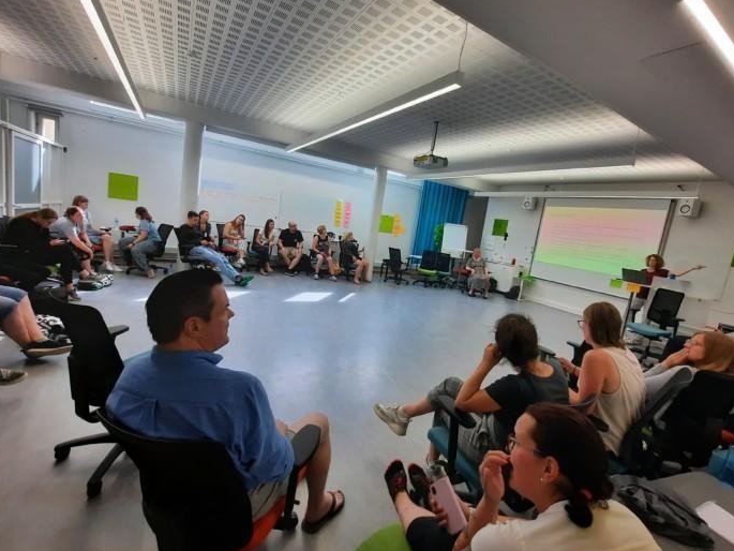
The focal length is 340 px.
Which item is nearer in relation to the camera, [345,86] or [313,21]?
[313,21]

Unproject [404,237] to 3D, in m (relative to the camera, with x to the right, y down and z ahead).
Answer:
(1.13, -1.11, 10.05)

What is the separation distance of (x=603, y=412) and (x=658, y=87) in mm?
2087

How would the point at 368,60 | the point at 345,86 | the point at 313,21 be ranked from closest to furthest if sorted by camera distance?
1. the point at 313,21
2. the point at 368,60
3. the point at 345,86

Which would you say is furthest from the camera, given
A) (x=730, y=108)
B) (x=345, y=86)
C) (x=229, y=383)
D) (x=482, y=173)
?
(x=482, y=173)

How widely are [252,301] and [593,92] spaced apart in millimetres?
4592

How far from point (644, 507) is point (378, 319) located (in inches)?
159

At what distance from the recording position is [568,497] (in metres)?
0.77

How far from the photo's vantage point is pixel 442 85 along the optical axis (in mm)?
2981

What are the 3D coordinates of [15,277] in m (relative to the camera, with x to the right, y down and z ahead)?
(-3.16, 0.01, 3.24)

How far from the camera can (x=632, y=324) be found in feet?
15.2

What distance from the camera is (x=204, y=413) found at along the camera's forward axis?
3.29ft

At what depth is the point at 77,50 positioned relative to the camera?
162 inches

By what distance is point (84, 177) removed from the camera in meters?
6.54

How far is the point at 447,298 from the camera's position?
7507mm

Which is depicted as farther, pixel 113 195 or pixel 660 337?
pixel 113 195

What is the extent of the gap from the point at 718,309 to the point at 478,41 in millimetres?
6246

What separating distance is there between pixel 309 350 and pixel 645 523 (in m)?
2.91

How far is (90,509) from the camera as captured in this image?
1576 millimetres

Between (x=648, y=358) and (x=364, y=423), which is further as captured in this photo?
(x=648, y=358)

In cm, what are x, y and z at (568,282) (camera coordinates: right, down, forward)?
(471, 16, 784)

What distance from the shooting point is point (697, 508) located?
122cm

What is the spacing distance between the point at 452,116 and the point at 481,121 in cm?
42
